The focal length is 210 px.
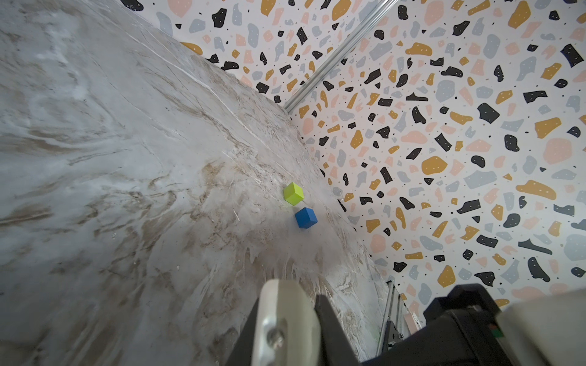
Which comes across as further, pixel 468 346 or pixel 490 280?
pixel 490 280

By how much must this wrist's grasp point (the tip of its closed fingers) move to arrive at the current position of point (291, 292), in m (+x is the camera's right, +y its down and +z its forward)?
(0.002, -0.018, -0.022)

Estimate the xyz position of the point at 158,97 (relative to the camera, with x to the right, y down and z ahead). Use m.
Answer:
(-0.194, -0.132, 0.305)

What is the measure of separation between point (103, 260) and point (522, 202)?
0.877m

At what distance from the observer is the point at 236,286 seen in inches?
9.45

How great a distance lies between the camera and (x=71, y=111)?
0.202 m

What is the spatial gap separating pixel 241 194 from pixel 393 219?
0.576 m

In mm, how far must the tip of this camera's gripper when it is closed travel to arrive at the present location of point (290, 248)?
266

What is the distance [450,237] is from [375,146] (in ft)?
1.155

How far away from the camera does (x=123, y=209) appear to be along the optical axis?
0.628 feet

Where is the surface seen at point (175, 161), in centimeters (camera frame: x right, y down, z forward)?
(-14.8, -3.7, 26.7)

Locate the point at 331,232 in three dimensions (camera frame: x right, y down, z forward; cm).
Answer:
(10.8, 9.7, 52.7)

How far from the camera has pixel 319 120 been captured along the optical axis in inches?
32.25

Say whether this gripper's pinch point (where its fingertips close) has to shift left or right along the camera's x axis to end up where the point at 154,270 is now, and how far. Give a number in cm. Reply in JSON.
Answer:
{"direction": "left", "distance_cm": 12.0}

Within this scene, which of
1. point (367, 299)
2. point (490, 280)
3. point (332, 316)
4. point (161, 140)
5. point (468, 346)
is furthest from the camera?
point (490, 280)

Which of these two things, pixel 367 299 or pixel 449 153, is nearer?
pixel 367 299

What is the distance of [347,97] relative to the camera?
76.7 cm

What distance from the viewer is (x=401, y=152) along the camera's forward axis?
0.691 metres

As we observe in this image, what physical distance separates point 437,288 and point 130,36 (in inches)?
37.04

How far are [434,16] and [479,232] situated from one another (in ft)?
2.059

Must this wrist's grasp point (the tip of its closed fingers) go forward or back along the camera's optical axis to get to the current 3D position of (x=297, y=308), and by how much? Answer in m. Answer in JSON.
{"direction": "back", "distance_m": 0.025}

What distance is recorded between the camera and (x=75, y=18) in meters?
0.266

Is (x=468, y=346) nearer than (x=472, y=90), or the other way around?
(x=468, y=346)

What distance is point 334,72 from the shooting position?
0.785 m

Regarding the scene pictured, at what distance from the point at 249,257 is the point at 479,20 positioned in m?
0.868

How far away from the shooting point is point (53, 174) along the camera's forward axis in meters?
0.167

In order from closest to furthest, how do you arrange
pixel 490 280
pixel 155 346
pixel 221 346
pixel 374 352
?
pixel 155 346
pixel 221 346
pixel 374 352
pixel 490 280
